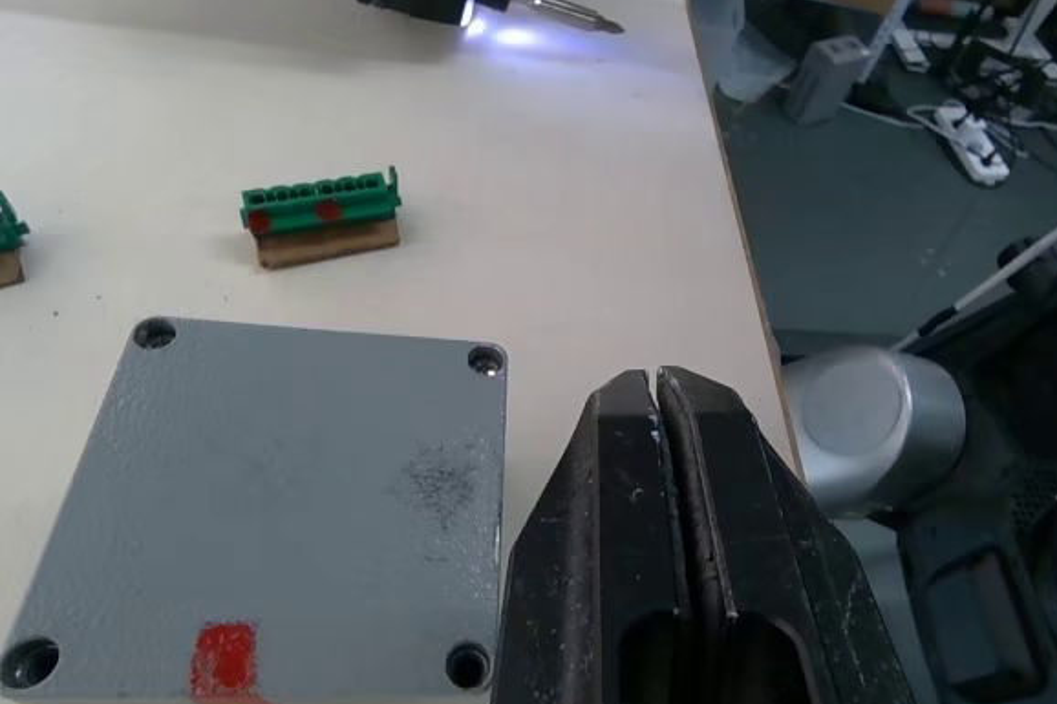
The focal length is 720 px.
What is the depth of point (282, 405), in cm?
14.1
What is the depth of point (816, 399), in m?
0.390
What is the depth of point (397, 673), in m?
0.117
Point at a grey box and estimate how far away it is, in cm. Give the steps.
Pixel: (834, 61)
Opposite edges: (801, 67), (848, 91)
Size in pixels = √((848 - 801)² + (91 - 67)²) = 53 px
Real size ≈ 10.7 cm
Depth = focal length · real size / size in pixels = 720 · 10.7 / 53 = 145.4 cm
